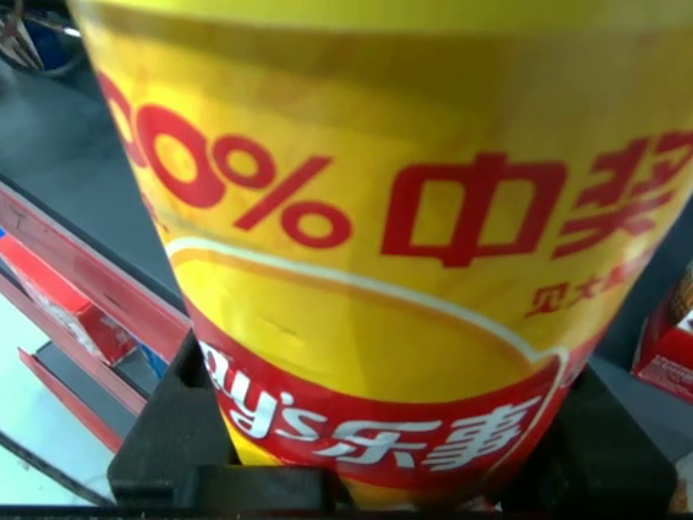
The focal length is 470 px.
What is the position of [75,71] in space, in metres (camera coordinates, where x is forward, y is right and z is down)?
(0.493, -0.291, -0.203)

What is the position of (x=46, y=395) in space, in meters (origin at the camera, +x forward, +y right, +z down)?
(1.097, -0.719, 0.325)

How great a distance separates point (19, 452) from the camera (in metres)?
1.014

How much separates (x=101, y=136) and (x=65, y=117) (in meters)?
0.058

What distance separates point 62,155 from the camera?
392 millimetres

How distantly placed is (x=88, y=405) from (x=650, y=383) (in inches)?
40.41

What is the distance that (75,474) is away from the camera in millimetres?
988

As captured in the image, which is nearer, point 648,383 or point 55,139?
point 648,383

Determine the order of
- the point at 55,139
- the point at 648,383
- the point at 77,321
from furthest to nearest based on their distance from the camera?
the point at 77,321 > the point at 55,139 > the point at 648,383

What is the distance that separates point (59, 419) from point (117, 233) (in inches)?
38.28

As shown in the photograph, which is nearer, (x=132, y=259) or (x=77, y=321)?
(x=132, y=259)

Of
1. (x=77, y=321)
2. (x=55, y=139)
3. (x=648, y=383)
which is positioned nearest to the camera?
(x=648, y=383)

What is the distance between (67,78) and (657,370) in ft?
1.867

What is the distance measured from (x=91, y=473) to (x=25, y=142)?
86.1 cm

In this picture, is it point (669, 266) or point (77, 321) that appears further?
point (77, 321)

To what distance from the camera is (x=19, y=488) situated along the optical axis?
0.983 meters

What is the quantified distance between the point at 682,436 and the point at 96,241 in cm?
36.0

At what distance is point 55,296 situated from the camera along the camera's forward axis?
0.610 meters

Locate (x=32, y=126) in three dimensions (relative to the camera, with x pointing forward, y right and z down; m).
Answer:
(0.423, -0.291, -0.124)

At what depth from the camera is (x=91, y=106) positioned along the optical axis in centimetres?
44.6

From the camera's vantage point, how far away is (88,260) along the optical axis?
0.312m

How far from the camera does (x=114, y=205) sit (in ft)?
1.138

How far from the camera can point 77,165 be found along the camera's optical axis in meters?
0.383
